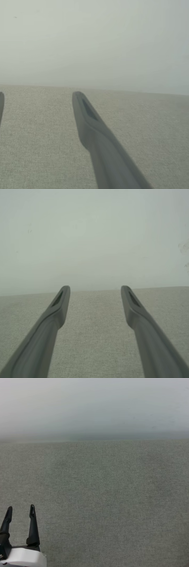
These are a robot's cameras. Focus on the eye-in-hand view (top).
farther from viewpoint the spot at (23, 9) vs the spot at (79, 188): the spot at (23, 9)
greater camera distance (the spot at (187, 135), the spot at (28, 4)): the spot at (28, 4)
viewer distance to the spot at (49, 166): 24 cm
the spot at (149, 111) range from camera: 43 cm
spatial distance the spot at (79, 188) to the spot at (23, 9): 54 cm
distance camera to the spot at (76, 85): 69 cm
